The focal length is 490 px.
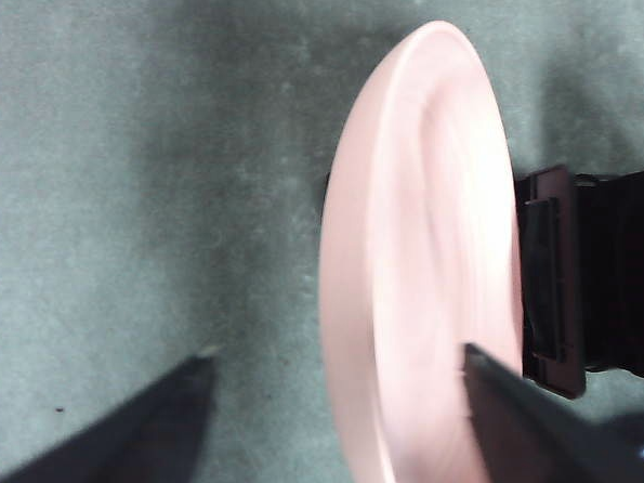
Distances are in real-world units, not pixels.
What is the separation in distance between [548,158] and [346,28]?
0.148m

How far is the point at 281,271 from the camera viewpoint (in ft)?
0.887

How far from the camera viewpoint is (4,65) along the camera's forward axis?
249mm

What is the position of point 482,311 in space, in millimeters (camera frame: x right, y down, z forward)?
(82, 36, 248)

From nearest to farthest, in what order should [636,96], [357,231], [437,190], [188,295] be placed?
[357,231], [437,190], [188,295], [636,96]

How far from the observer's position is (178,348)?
0.847 ft

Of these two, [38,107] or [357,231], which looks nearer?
[357,231]

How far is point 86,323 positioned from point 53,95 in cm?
11.5

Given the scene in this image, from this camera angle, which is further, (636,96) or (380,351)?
(636,96)

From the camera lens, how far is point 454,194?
24.3 centimetres

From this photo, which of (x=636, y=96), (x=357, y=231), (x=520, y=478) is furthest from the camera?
(x=636, y=96)

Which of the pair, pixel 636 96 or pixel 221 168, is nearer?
pixel 221 168

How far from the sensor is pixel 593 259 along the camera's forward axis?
28.3 centimetres

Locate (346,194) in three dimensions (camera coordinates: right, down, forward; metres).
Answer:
(0.007, -0.013, 0.136)

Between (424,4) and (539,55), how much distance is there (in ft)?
0.265

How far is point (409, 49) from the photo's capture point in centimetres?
16.7

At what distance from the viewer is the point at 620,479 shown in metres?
0.067

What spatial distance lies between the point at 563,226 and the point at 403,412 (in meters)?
0.121

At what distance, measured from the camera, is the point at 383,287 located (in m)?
0.196

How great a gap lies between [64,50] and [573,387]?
0.298 metres

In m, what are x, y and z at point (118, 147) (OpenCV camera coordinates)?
(-0.104, -0.048, 0.257)

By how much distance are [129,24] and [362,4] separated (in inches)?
5.07

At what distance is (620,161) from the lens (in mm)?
315
